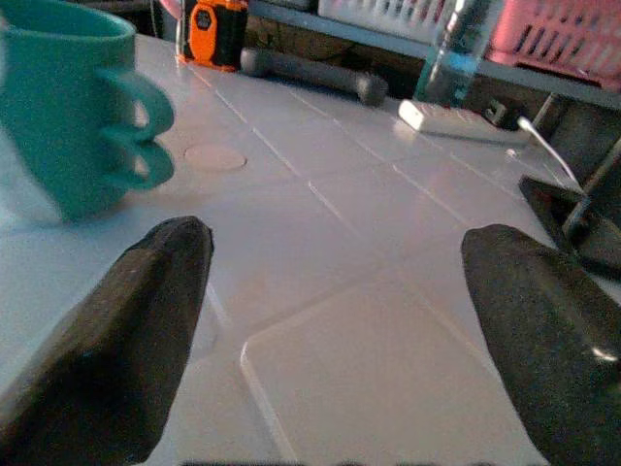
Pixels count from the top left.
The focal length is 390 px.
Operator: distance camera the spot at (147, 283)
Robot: It's roughly 2.6 inches from the lens.
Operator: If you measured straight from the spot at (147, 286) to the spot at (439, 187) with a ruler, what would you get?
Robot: My estimate is 12.3 inches.
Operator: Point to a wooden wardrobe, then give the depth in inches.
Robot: I can't see the wooden wardrobe here.
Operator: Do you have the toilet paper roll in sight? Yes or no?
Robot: no
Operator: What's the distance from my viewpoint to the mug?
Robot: The mug sits about 6.3 inches away.
